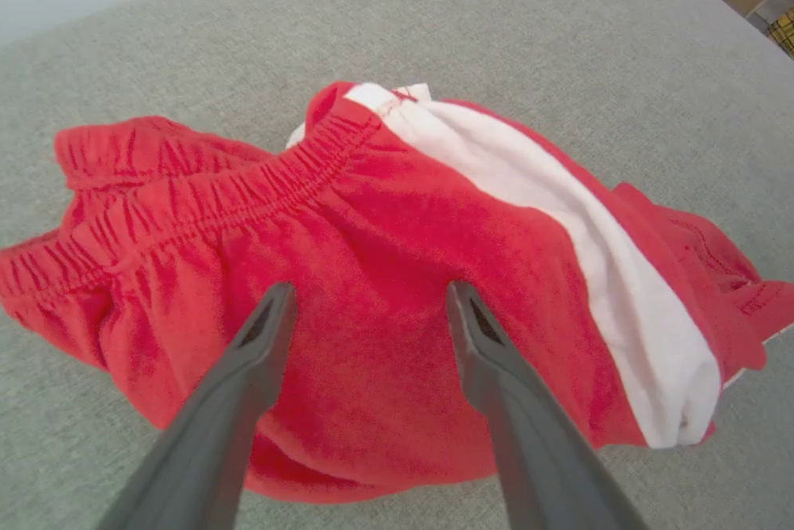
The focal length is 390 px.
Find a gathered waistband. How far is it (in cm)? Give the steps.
Position in the image: (199, 207)
Opposite edges: (2, 298), (374, 115)
Apparent size = √((374 − 2)² + (298 − 115)²) = 415 px
Actual size ≈ 12.7 cm
Distance from the camera = focal length × actual size ÷ apparent size = 390 × 12.7 ÷ 415 = 11.9 cm
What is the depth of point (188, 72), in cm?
18.4
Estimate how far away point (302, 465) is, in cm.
11.9
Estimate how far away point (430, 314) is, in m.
0.121
